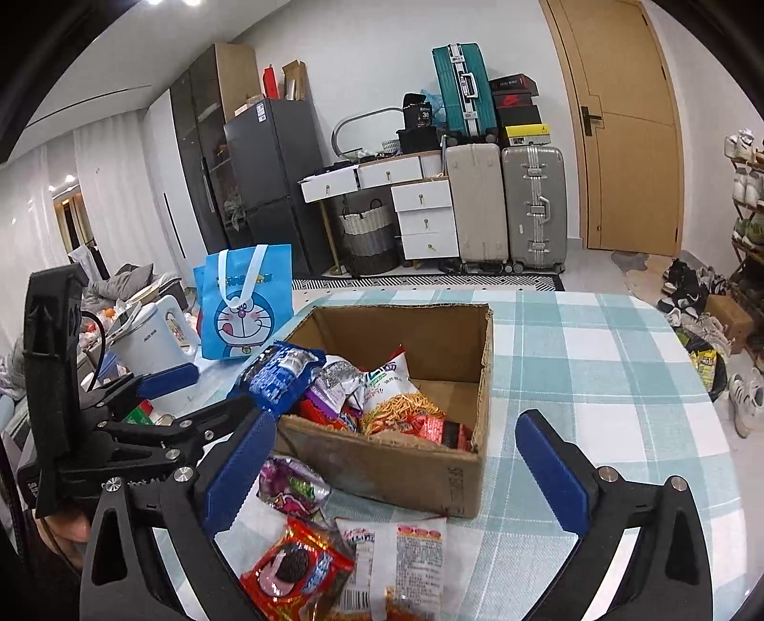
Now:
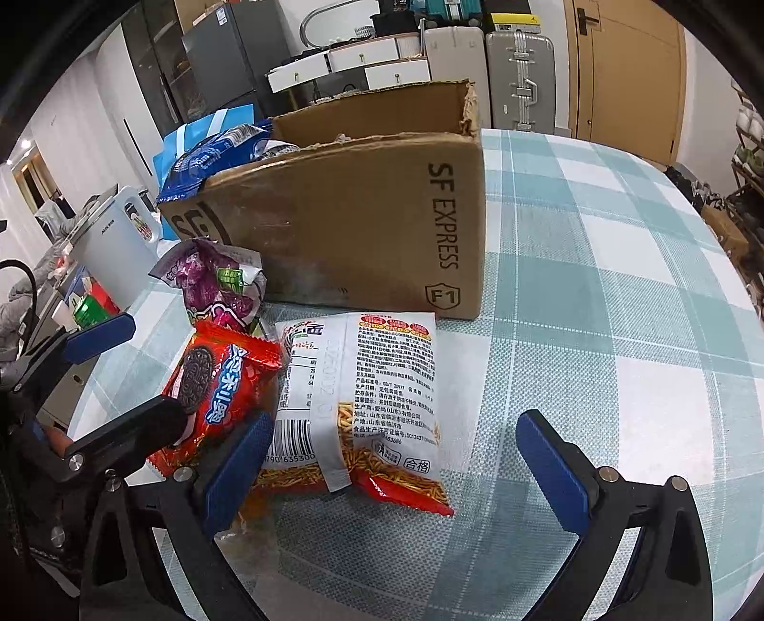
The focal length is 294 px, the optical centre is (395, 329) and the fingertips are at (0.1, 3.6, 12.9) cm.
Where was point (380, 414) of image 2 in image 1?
[409, 591]
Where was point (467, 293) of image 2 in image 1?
[468, 509]
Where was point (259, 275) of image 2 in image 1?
[326, 493]
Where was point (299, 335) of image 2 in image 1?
[359, 541]
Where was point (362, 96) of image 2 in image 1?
[397, 309]
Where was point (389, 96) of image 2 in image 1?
[421, 313]
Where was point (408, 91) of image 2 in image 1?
[437, 311]
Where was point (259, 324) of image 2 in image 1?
[320, 512]
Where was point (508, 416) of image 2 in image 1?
[488, 584]
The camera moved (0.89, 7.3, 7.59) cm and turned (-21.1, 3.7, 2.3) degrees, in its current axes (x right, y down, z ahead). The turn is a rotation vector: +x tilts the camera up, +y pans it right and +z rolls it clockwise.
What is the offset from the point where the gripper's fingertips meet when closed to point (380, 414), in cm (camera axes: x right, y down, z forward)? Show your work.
Same point in image 1: (409, 591)
Lens distortion: too large to triangulate
Depth ≈ 9.4 cm
Right of the camera = (x - centre x) · depth / focal length = (380 - 395) · 9.4 / 294 = -0.5 cm
Down from the camera = (y - centre y) · depth / focal length = (414 - 329) · 9.4 / 294 = 2.7 cm
From the fingertips = (right, down, depth) - fingertips = (-0.5, 2.7, 9.4) - (0.1, 3.6, 12.9) = (-0.6, -0.9, -3.5) cm
If I closed now, would that point be between the fingertips? maybe
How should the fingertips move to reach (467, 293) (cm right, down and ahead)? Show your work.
Same point in image 1: (468, 509)
Lens distortion: too large to triangulate
Depth ≈ 14.3 cm
Right of the camera = (x - centre x) · depth / focal length = (467 - 395) · 14.3 / 294 = 3.5 cm
Down from the camera = (y - centre y) · depth / focal length = (293 - 329) · 14.3 / 294 = -1.8 cm
From the fingertips = (right, down, depth) - fingertips = (3.5, -1.8, 14.3) - (0.1, 3.6, 12.9) = (3.4, -5.4, 1.4) cm
If I closed now, would that point be between the fingertips? no
